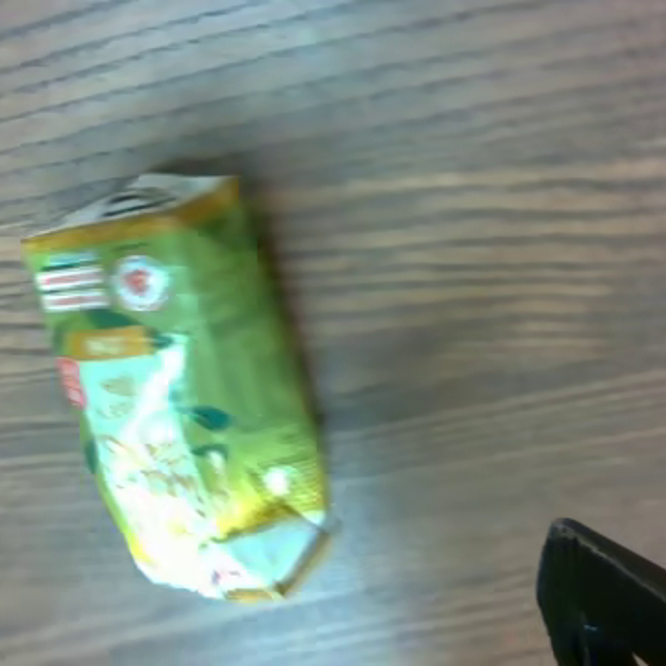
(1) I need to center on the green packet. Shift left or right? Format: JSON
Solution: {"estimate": "left"}
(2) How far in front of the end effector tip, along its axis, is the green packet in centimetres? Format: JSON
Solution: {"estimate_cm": 7.0}
